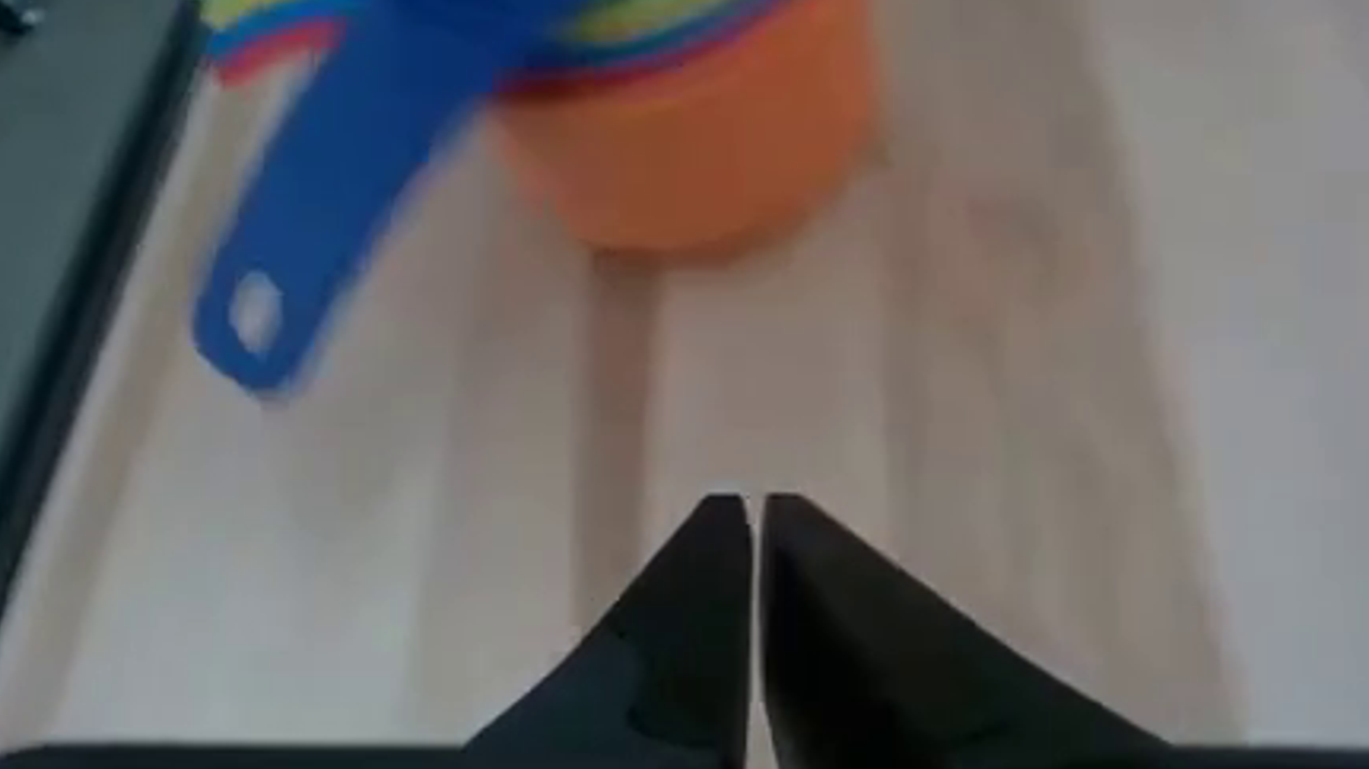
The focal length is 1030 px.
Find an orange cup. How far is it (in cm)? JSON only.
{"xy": [684, 163], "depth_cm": 18.3}
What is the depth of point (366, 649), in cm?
18.2
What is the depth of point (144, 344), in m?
0.24
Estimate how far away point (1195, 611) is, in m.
0.15
